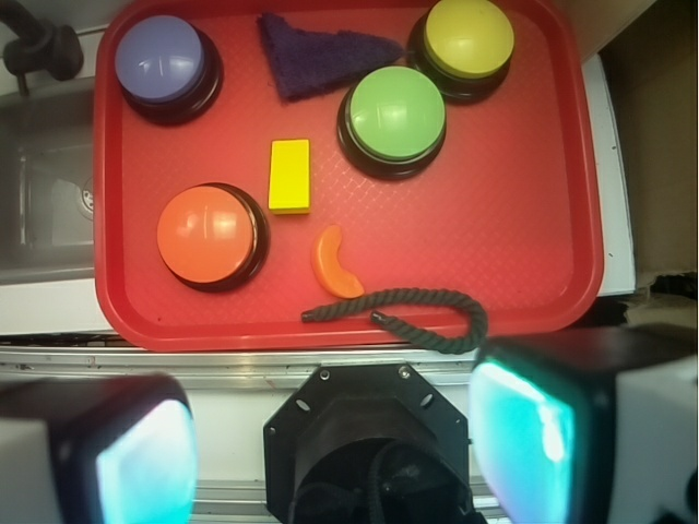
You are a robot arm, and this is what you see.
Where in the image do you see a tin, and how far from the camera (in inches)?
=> Not found.
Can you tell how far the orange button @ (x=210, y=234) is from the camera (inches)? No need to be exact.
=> Approximately 11in.
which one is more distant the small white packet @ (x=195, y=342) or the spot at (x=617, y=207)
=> Not in the image.
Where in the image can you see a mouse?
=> Mouse not visible.
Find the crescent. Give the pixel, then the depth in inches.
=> (x=335, y=265), 11in
